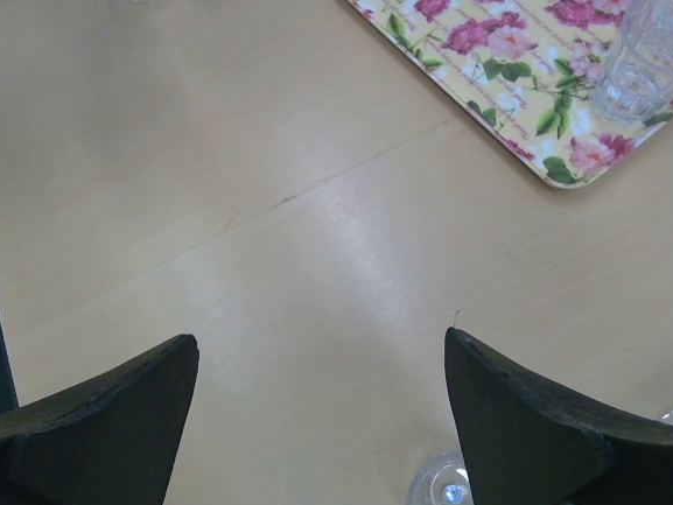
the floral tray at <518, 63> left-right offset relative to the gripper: Right: 15.2 cm.
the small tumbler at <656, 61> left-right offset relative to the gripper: Right: 25.0 cm.
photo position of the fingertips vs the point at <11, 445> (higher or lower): Higher.
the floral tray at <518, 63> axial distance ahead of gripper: 28.5 cm.
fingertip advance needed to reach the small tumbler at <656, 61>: 27.0 cm.
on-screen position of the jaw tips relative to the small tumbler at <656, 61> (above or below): Below.
